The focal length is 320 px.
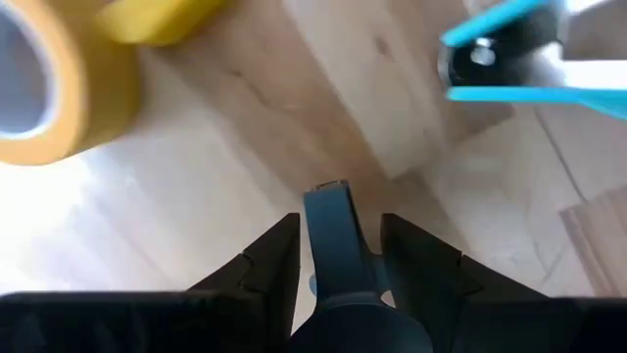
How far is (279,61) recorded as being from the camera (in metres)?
0.104

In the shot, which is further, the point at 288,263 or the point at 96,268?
the point at 96,268

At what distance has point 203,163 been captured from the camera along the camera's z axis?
0.120m

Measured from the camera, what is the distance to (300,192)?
120mm

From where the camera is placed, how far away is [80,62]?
91 mm

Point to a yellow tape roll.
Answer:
(49, 88)

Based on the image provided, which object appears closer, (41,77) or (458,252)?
(458,252)

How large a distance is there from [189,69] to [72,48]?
32 mm

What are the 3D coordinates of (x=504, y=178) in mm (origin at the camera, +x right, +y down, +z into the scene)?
(65, 0, 109)

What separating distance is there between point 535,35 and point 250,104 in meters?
0.085

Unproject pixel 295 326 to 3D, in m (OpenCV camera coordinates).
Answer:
(-0.009, 0.066, 0.143)

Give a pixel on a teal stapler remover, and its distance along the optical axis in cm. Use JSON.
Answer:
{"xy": [509, 59], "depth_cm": 8.4}

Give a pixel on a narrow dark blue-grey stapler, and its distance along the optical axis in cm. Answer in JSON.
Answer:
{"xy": [331, 235], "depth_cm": 8.4}

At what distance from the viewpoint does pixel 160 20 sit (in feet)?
0.288

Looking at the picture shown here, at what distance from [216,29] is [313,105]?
40 mm

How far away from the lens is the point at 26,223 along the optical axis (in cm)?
14.1

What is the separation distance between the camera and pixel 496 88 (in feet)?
0.287

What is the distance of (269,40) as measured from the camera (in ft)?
0.333

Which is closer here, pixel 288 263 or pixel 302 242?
pixel 288 263
